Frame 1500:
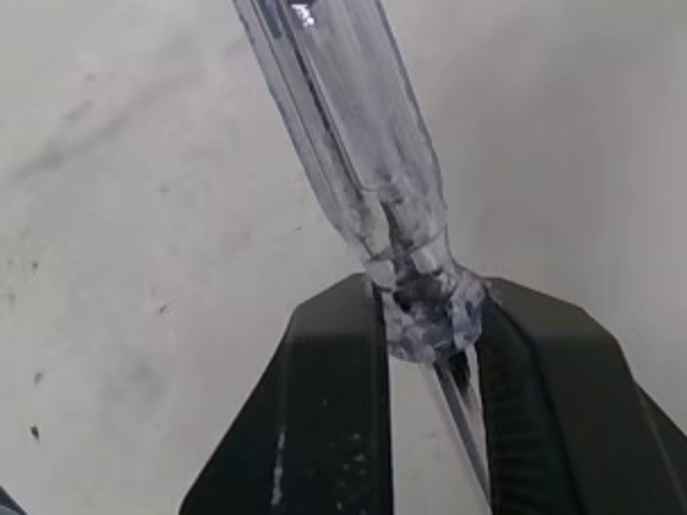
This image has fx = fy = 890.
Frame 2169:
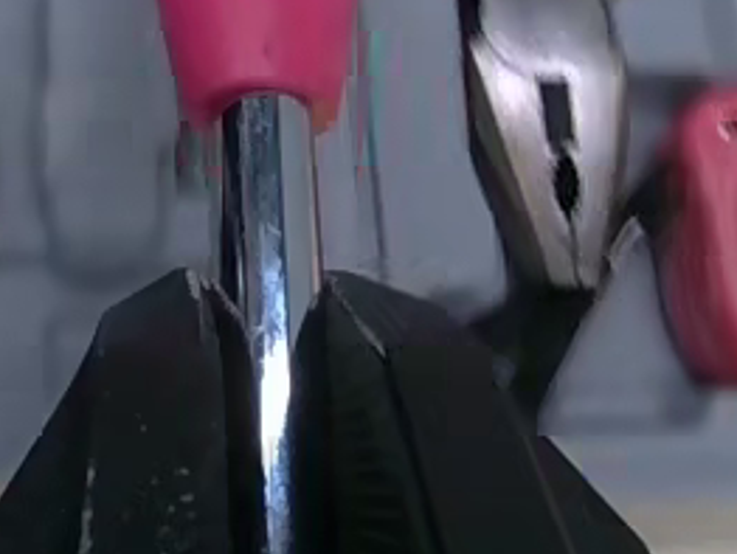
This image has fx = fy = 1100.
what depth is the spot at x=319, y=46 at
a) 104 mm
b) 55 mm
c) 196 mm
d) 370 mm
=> a
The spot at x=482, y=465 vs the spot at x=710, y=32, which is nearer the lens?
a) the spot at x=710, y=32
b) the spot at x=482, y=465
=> b
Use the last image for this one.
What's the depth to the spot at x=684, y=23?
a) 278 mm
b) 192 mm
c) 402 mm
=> b
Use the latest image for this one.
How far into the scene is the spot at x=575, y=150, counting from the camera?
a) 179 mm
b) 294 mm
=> a
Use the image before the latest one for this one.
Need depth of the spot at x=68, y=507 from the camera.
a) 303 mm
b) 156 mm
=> b
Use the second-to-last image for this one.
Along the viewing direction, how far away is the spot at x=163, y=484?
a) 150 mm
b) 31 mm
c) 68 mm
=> a
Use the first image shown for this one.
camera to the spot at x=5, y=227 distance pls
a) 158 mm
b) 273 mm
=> a
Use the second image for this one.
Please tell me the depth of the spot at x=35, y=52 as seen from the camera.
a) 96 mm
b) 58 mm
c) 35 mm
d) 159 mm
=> d
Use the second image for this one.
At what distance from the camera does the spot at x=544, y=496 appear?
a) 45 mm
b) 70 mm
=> b
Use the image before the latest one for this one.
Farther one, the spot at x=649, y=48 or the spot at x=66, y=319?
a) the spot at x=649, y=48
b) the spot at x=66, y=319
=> b
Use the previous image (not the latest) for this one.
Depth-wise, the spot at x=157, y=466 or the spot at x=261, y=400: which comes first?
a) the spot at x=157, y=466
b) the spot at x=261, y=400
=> b
